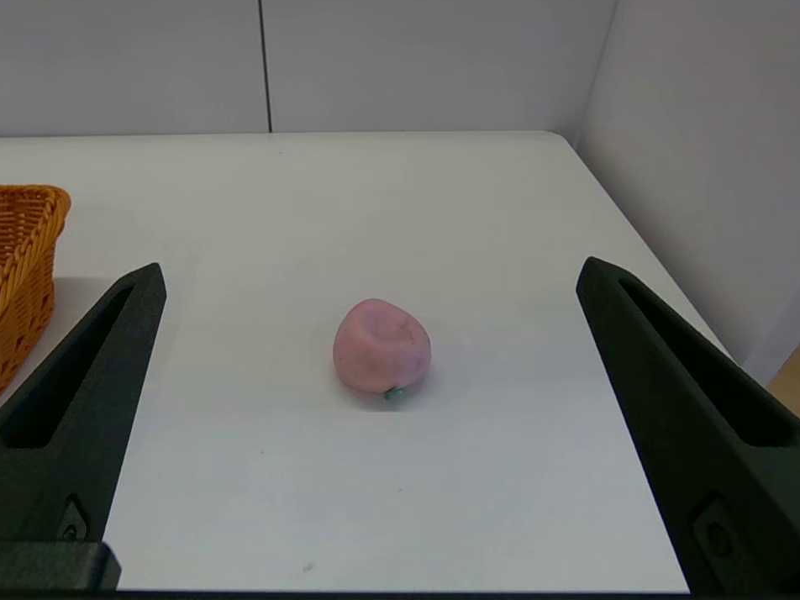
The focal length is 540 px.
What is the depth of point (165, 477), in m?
0.302
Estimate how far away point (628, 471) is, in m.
0.296
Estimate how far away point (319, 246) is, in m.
0.483
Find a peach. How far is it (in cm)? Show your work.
Pixel: (381, 338)
Endpoints: (339, 329), (425, 372)
Span in the image = √((425 − 339)² + (372 − 329)²) = 96 px
Physical span ≈ 5.8 cm
Distance from the camera = focal length × physical span ÷ span in the image = 540 × 5.8 ÷ 96 = 32.6 cm
